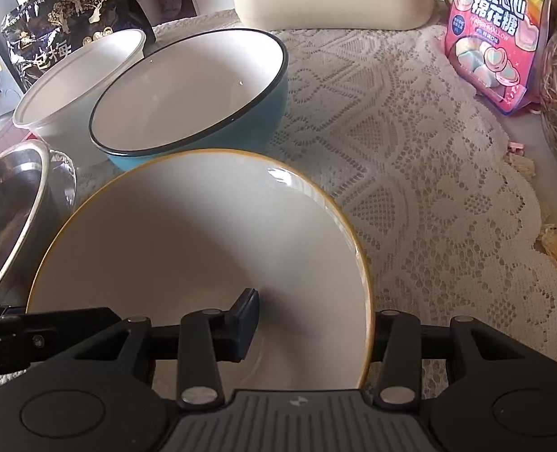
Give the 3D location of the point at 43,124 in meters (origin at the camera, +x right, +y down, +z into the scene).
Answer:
(-0.187, -0.078, 0.210)

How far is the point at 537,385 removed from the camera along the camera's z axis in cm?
4.7

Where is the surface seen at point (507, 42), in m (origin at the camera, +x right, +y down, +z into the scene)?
(0.191, -0.155, 0.203)

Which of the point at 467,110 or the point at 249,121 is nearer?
the point at 249,121

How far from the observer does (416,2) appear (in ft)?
0.927

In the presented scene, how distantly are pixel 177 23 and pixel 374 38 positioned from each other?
32.0cm

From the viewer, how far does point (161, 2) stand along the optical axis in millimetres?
1483

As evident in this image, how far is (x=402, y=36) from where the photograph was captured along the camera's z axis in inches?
12.11

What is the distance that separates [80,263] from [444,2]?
449 millimetres

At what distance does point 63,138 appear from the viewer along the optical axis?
226mm

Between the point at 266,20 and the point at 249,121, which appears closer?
the point at 249,121

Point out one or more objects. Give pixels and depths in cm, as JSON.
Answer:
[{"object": "white tub", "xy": [78, 79], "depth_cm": 29.0}, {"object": "black snack bag", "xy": [69, 16], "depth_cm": 32.8}, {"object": "pink marshmallow bag", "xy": [497, 34], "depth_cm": 21.1}, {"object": "blue bowl", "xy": [195, 93], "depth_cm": 24.6}]

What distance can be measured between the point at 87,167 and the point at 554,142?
1.276ft

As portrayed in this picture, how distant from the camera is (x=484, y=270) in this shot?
162 mm

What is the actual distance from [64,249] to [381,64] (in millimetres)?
295

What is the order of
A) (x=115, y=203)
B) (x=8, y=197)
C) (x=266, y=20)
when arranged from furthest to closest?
(x=266, y=20) > (x=8, y=197) > (x=115, y=203)

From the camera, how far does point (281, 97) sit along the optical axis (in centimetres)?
18.1

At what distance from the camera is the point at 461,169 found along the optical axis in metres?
0.202
